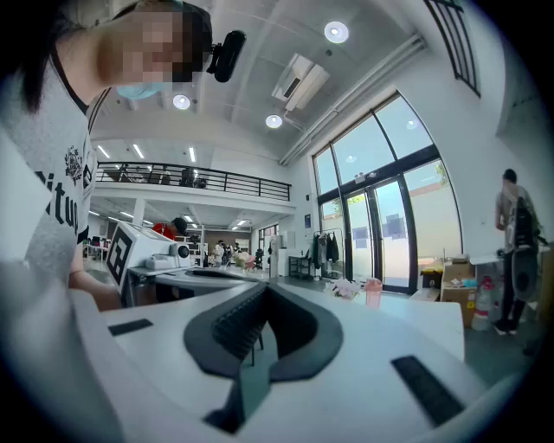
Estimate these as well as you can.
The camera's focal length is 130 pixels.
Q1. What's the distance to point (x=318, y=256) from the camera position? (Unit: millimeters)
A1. Estimated at 3491 millimeters.

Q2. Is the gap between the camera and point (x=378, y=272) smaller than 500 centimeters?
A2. Yes.

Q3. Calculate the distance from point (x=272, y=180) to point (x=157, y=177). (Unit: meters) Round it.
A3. Approximately 4.15 meters.

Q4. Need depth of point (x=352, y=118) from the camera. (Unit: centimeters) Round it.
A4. Roughly 274 centimeters.

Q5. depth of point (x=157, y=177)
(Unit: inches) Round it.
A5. Roughly 132 inches.

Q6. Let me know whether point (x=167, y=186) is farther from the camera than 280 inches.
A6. No.

